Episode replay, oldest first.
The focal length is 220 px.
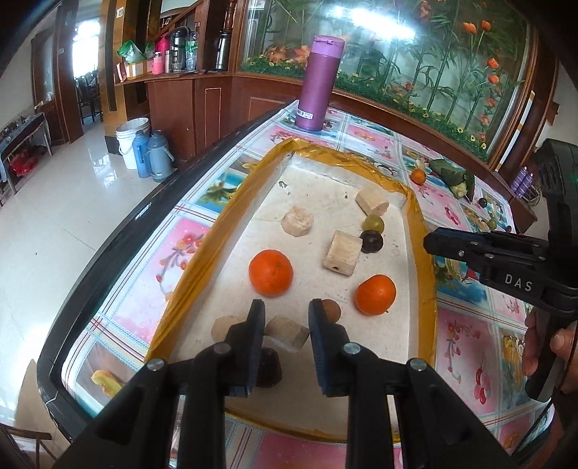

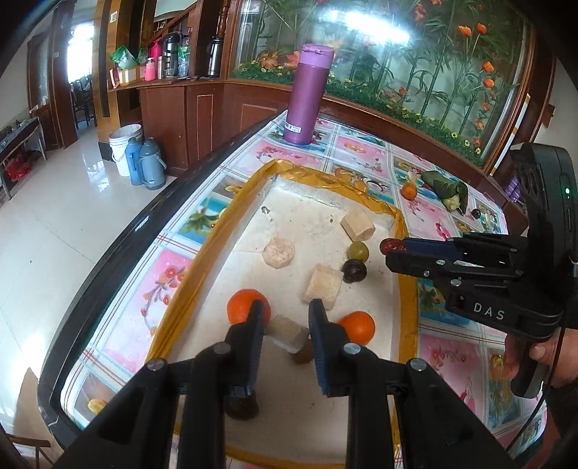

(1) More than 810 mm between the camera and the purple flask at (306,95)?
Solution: No
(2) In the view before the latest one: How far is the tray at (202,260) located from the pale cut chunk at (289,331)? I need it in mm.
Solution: 74 mm
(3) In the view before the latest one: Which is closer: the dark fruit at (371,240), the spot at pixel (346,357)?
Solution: The spot at pixel (346,357)
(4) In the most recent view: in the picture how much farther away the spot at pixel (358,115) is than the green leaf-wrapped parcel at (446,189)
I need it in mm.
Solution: 635 mm
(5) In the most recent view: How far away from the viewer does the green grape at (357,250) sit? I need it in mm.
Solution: 230 mm
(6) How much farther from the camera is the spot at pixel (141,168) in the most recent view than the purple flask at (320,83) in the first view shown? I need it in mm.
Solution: 896 mm
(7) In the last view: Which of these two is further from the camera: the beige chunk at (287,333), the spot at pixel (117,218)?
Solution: The spot at pixel (117,218)
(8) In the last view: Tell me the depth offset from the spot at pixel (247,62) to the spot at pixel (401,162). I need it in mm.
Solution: -509 mm
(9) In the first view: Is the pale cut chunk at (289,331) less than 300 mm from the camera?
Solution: Yes
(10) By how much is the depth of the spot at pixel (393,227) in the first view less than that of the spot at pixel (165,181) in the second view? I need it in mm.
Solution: 1138 mm
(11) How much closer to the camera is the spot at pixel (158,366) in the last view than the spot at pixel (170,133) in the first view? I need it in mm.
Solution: 1192 mm
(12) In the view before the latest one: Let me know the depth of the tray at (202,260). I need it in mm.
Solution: 143 mm
